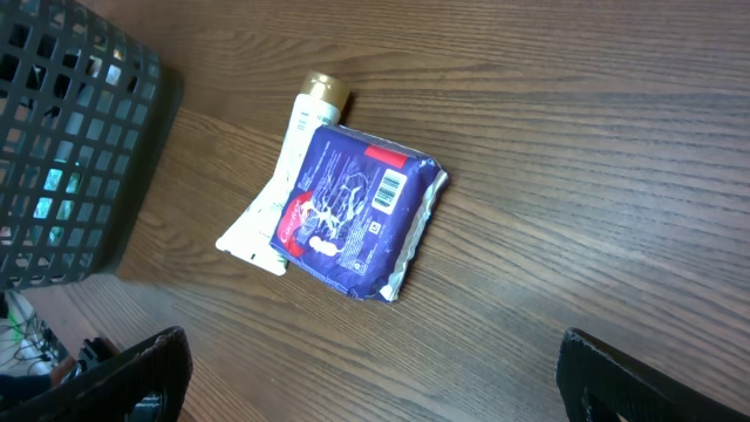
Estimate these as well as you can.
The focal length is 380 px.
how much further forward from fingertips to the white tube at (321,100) The white tube at (321,100) is 31.1 centimetres ahead.
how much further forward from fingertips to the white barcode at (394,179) The white barcode at (394,179) is 21.1 centimetres ahead.
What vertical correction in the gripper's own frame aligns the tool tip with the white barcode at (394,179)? The up/down move of the end effector in its own frame that lines it up with the white barcode at (394,179) is 3.3 centimetres down.
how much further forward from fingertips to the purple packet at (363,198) The purple packet at (363,198) is 21.4 centimetres ahead.
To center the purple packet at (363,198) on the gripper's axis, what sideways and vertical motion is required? You'd move 0.8 centimetres to the left and 5.0 centimetres down.
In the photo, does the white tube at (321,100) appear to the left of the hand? Yes
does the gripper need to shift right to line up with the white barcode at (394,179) Yes
